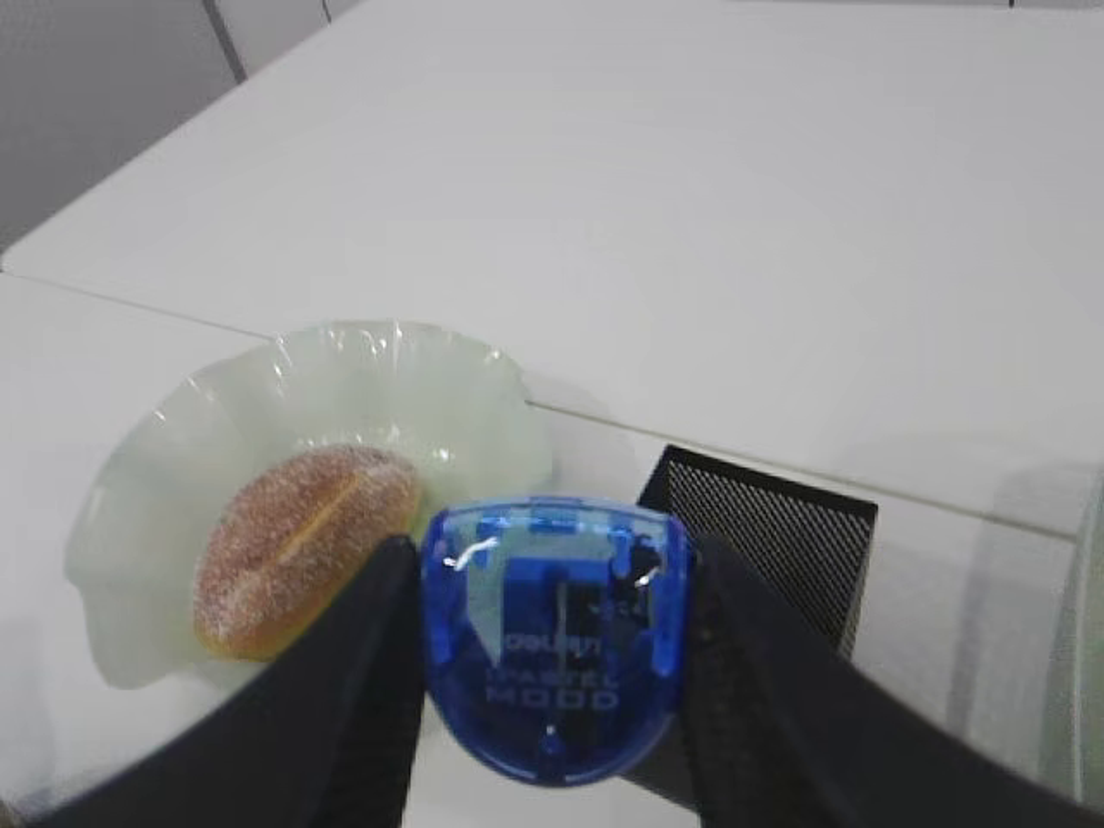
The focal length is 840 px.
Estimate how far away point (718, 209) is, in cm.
59.2
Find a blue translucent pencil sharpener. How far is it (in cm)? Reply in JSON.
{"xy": [554, 595], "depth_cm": 10.8}
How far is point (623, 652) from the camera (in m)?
0.108
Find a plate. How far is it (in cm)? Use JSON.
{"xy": [423, 392], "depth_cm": 45.3}
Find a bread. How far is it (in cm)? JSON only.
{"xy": [297, 533], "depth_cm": 35.5}
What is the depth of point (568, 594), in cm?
10.8
